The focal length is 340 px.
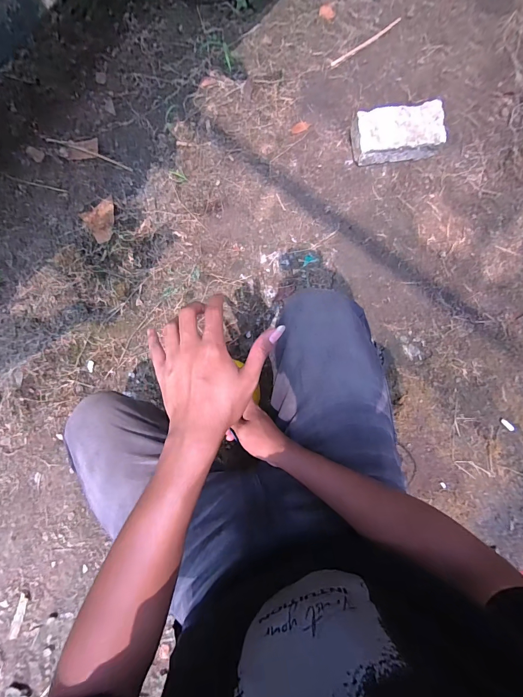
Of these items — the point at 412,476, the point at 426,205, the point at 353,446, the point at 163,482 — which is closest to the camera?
the point at 163,482

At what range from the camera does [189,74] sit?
2.732 feet

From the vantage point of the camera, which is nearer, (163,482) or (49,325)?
(163,482)

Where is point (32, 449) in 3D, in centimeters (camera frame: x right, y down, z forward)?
(-51.0, 22.5, 74.6)

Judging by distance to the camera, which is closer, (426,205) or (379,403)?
(379,403)

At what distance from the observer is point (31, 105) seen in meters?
0.834

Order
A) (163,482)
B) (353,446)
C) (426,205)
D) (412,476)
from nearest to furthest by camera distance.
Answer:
(163,482) → (353,446) → (412,476) → (426,205)

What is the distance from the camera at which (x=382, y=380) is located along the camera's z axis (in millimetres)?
496

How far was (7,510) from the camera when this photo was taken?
2.411ft

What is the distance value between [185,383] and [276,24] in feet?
3.408

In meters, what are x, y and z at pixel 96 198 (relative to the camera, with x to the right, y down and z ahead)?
(-0.396, -0.359, 0.804)

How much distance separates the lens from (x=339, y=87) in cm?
85.7

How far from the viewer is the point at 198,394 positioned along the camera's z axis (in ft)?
0.985

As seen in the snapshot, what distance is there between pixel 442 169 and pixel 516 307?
385 millimetres

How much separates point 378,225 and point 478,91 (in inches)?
18.01

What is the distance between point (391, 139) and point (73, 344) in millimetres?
864

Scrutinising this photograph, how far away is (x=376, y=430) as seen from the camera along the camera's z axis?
451 mm

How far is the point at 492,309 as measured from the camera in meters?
0.778

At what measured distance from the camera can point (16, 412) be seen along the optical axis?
0.756 m

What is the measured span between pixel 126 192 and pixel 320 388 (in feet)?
2.252

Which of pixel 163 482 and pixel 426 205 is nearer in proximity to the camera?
pixel 163 482

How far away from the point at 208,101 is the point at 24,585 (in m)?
1.203

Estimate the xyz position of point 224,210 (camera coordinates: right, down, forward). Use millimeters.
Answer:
(-89, -336, 815)
